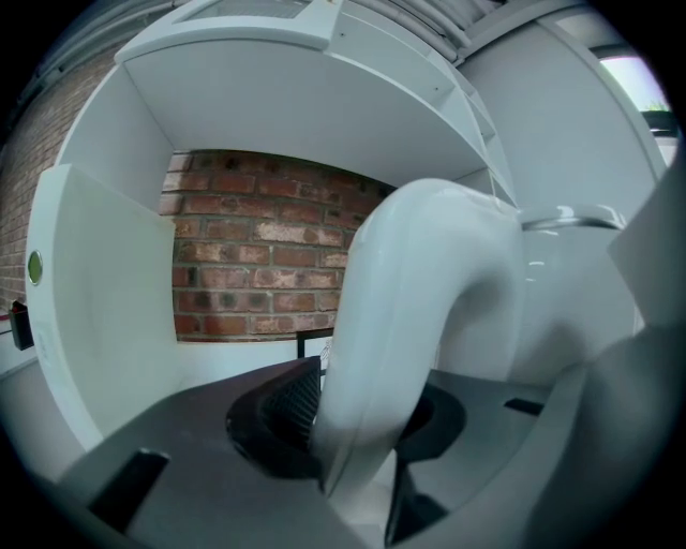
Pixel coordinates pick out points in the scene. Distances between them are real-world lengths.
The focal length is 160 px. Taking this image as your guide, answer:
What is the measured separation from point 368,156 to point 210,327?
57.9 centimetres

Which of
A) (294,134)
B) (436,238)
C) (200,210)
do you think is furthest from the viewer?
(200,210)

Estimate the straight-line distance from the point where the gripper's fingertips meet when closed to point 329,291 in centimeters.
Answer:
36.0

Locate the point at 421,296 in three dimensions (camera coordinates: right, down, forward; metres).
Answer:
(0.024, 0.007, 0.046)

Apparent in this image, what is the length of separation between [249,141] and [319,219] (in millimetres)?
264

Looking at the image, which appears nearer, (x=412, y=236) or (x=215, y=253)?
(x=412, y=236)

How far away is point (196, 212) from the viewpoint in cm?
31.0

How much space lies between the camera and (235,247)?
359 millimetres

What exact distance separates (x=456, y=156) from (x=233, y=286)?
618mm

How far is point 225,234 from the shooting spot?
347 millimetres

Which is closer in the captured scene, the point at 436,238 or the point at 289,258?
the point at 436,238

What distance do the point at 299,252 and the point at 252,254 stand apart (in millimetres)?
123

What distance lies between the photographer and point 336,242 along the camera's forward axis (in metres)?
0.467

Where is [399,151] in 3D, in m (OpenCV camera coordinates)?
(0.126, -0.276, 0.301)

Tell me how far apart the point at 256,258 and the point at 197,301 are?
191 mm

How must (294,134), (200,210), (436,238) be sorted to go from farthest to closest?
(200,210) → (294,134) → (436,238)

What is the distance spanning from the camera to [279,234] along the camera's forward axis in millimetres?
402

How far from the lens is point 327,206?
450 mm

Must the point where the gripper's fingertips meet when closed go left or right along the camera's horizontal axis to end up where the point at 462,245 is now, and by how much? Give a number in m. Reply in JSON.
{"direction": "right", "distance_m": 0.032}

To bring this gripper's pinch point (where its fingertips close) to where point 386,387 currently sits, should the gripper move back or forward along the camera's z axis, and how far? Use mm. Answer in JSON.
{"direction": "back", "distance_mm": 65}

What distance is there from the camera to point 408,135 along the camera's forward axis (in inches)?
9.76

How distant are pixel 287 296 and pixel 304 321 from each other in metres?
0.086

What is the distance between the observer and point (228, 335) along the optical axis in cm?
35.9

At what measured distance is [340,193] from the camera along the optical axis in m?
0.463

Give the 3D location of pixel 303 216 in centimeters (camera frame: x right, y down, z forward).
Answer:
(-10.7, -16.2, 42.5)

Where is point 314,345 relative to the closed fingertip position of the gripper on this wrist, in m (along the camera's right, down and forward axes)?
(-0.071, 0.105, 0.231)
